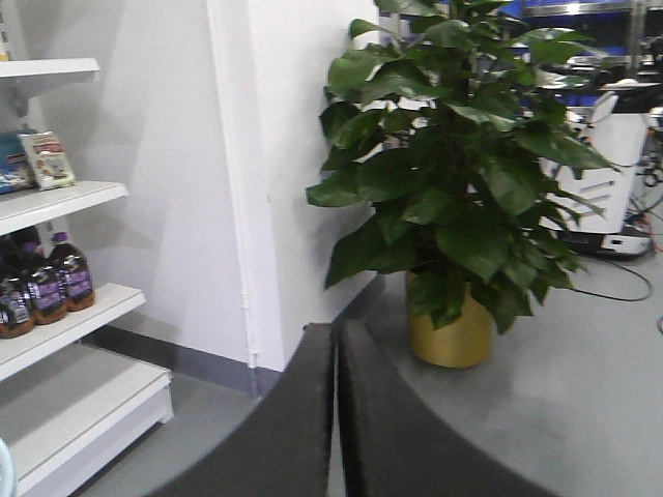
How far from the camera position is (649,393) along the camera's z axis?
1348 millimetres

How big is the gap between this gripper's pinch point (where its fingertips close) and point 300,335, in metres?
1.552

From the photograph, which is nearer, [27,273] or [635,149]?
[27,273]

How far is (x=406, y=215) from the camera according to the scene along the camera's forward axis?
1.400 metres

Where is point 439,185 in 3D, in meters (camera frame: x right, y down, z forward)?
(0.318, -0.136, 1.489)

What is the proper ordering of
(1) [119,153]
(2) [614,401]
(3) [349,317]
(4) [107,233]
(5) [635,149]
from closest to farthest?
(2) [614,401] → (1) [119,153] → (4) [107,233] → (3) [349,317] → (5) [635,149]

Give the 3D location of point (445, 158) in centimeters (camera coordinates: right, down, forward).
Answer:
(34.2, -21.9, 151.7)

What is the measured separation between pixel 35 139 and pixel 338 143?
79.2 centimetres

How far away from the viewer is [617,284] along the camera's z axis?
227.8 centimetres

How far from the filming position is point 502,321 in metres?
1.534

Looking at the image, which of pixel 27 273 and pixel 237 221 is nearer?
pixel 27 273

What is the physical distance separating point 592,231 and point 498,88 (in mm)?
1427

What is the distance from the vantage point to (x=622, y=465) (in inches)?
44.81

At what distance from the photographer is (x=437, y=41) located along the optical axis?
128.8cm

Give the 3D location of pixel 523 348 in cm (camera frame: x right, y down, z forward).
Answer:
(59.4, 35.8, 158.2)

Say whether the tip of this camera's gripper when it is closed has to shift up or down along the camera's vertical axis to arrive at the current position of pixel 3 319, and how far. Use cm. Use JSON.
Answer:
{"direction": "down", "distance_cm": 17.4}

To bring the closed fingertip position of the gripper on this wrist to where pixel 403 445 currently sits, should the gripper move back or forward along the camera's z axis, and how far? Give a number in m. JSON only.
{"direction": "back", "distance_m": 0.050}

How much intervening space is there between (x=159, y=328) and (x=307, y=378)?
1.819 m

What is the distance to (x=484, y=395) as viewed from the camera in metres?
1.378

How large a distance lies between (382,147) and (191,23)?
653mm

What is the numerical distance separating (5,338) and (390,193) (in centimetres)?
101.6

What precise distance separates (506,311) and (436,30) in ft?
2.681

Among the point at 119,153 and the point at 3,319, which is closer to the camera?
the point at 3,319

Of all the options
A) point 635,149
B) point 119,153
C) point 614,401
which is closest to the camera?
point 614,401

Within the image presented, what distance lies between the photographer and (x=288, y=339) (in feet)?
5.140

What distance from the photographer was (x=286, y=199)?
1475 mm

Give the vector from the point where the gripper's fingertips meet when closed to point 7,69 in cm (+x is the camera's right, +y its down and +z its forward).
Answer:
(-68.5, -37.6, 96.8)
